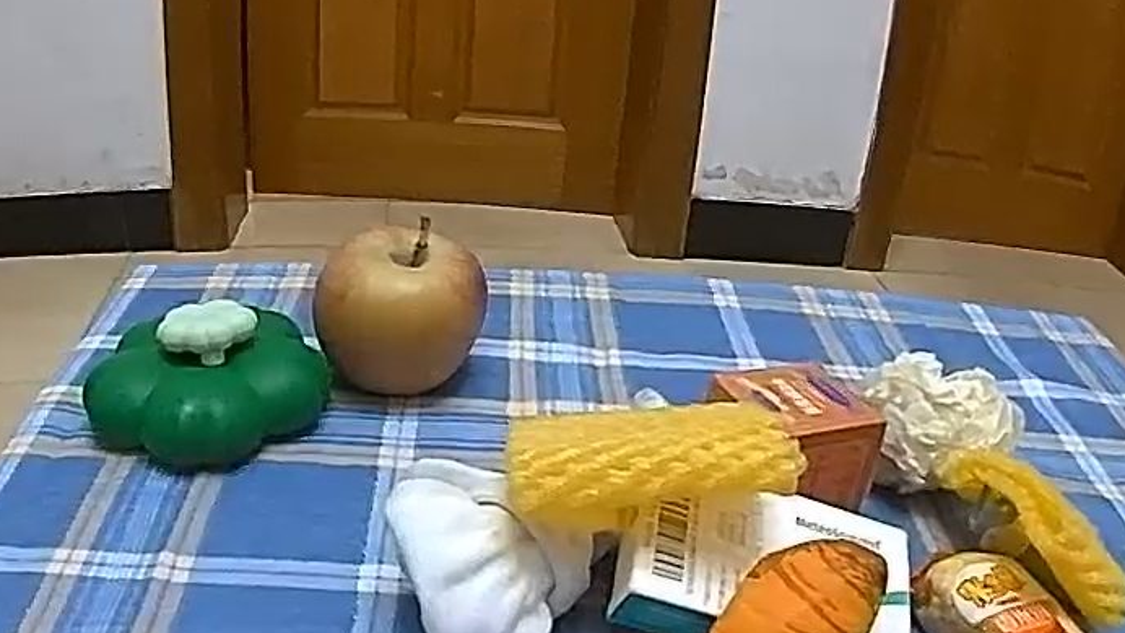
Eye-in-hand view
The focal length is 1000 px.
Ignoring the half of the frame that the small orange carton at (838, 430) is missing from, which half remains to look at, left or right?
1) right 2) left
1
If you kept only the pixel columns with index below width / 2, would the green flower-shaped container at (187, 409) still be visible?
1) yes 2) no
1
